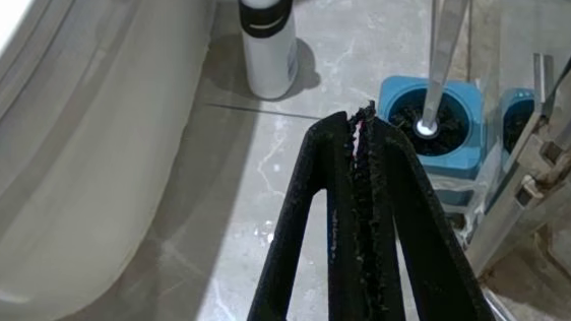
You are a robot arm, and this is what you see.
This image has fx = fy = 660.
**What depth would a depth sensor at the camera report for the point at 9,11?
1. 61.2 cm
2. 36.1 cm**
2.

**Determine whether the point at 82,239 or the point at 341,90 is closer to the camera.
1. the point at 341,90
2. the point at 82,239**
2.

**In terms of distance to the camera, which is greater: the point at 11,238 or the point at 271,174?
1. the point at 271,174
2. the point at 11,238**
1.

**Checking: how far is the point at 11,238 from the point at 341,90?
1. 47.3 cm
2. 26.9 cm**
1.

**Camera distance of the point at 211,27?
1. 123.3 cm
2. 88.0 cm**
2.

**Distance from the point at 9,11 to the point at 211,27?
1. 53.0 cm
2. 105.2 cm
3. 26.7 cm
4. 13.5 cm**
1.

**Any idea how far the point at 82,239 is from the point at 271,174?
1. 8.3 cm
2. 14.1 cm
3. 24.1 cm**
3.

